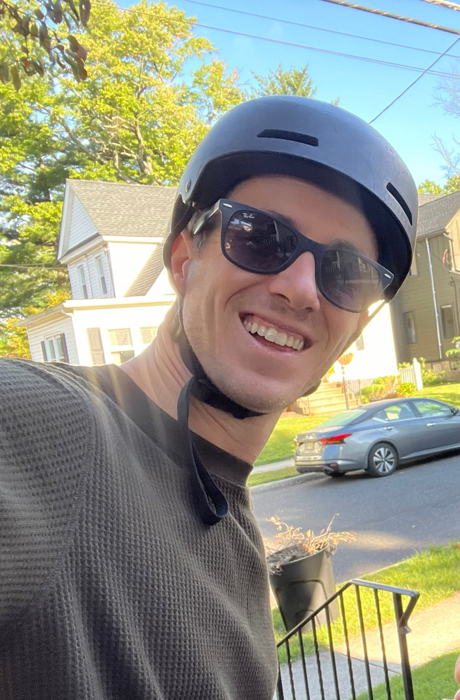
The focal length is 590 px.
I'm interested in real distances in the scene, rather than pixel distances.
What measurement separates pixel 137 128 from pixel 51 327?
1157cm

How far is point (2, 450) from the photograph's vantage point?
863 mm

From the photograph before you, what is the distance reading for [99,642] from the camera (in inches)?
35.4

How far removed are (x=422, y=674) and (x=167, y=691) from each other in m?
3.28

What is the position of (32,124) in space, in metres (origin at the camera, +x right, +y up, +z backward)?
(-9.20, 10.48, -27.50)

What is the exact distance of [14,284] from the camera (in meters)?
29.0

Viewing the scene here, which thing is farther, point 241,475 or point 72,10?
point 72,10

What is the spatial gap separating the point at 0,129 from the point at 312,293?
2986cm

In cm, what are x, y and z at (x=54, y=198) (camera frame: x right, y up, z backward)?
(-860, 742, -2898)

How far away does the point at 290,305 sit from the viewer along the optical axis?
56.9 inches

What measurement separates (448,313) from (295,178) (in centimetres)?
2834

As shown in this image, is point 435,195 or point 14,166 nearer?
point 14,166

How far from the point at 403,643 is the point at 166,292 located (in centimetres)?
1844

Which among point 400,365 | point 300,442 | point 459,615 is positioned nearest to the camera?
point 459,615

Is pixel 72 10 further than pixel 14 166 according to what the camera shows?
No

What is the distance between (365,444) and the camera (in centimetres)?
1059

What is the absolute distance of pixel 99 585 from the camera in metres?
0.89

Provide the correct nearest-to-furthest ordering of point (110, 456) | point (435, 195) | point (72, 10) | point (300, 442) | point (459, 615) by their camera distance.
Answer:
1. point (110, 456)
2. point (72, 10)
3. point (459, 615)
4. point (300, 442)
5. point (435, 195)

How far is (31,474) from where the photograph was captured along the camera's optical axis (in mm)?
882

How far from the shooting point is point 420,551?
20.1ft

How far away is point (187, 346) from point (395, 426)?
10310mm

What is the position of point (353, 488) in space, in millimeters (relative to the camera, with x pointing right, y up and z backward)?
(2066, -2322, -9875)

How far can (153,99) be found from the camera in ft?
93.8
